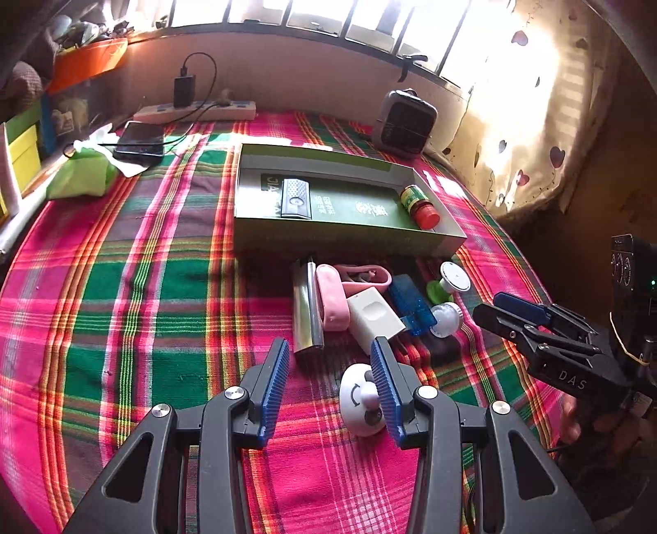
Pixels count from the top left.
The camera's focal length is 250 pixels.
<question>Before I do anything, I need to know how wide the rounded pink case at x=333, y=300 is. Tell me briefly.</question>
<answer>About 1.8 centimeters.</answer>
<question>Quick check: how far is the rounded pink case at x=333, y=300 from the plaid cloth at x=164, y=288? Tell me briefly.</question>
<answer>They're about 12.5 centimeters apart.</answer>
